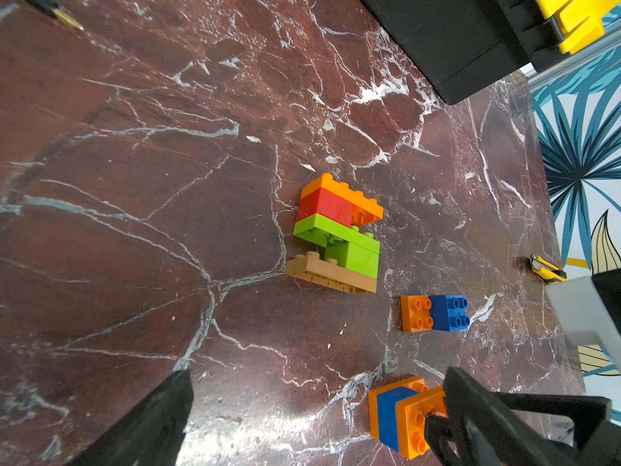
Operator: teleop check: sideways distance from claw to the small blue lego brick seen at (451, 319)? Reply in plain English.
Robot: 13.0 centimeters right, roughly.
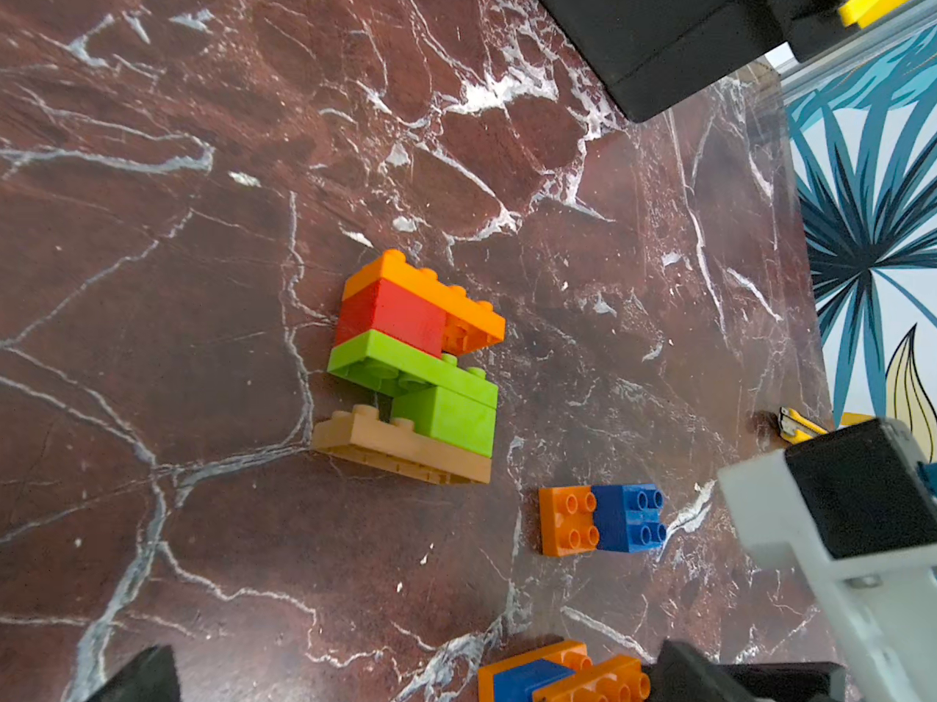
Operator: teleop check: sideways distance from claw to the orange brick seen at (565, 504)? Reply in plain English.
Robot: 7.6 centimeters right, roughly.
